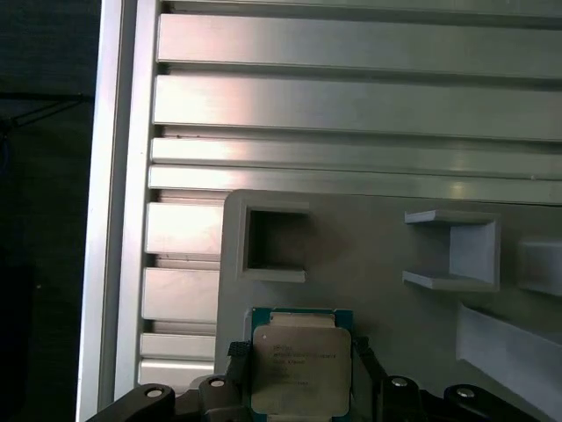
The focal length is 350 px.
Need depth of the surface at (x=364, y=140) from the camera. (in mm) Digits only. 216
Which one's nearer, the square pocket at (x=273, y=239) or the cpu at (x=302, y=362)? cpu
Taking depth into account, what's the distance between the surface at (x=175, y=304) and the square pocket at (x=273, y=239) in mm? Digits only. 72
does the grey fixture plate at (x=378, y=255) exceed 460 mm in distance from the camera No.
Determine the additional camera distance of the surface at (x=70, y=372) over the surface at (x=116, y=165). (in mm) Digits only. 823
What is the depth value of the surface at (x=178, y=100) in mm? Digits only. 217
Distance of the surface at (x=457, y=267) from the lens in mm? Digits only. 196
